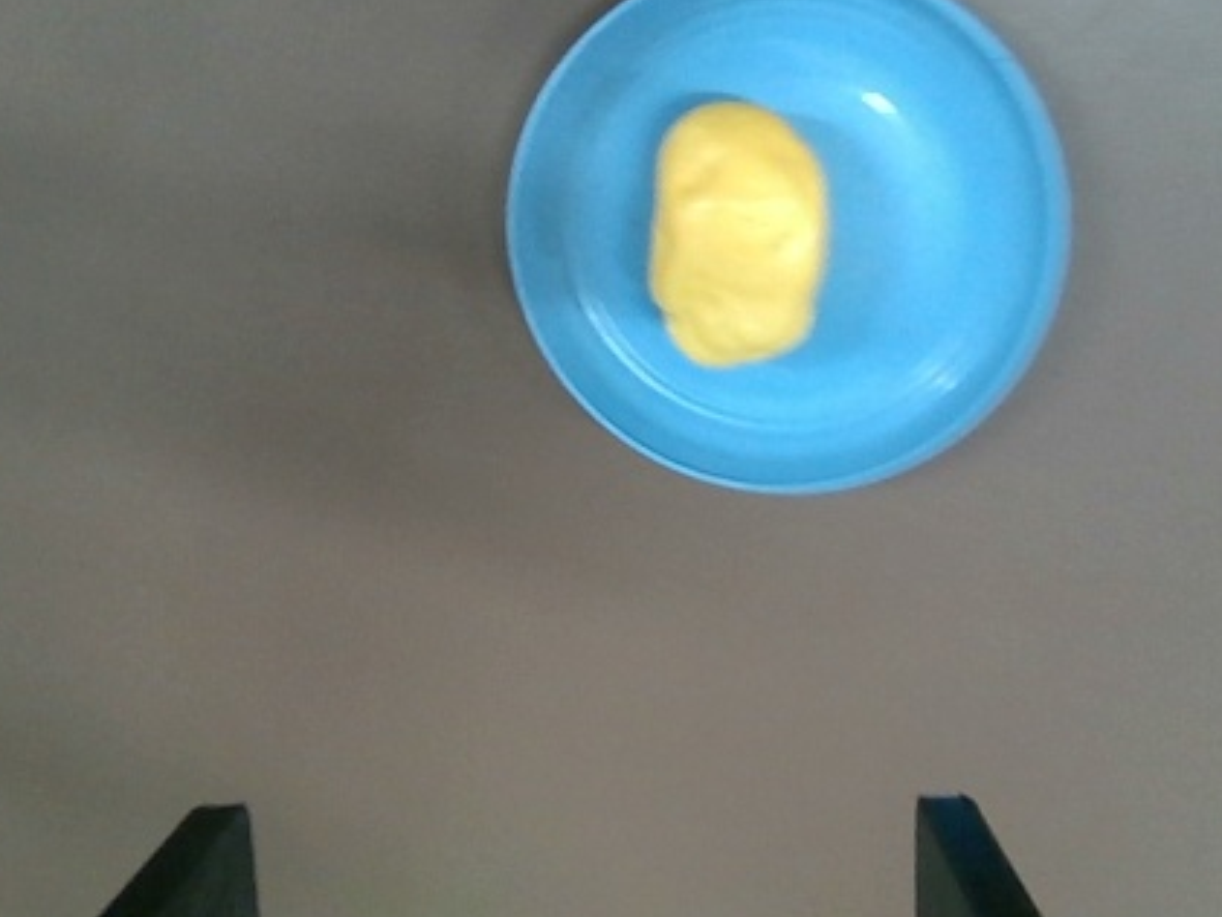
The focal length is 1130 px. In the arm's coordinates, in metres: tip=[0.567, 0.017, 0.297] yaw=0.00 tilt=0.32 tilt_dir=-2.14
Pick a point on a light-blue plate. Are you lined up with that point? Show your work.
Light-blue plate: pixel (921, 114)
Where the gripper would land: (741, 329)
Error right in the image ≈ 0.057 m
Error up in the image ≈ 0.066 m
Image right, in the arm's axes = (cos(yaw), sin(yaw)) = (cos(0.00), sin(0.00)) = (1.000, 0.000)
Image up, in the arm's axes = (-sin(yaw), cos(yaw)) = (0.000, 1.000)
Move = error right × image right + error up × image up = 0.057 × (1.000, 0.000) + 0.066 × (0.000, 1.000) = (0.057, 0.066) m
Target = tip + move = (0.567, 0.017) + (0.057, 0.066) = (0.624, 0.083) m
Length of the move = √(0.057² + 0.066²) = 0.087 m
Lined up (within 0.02 m)? 0.087 ≥ 0.02, so no
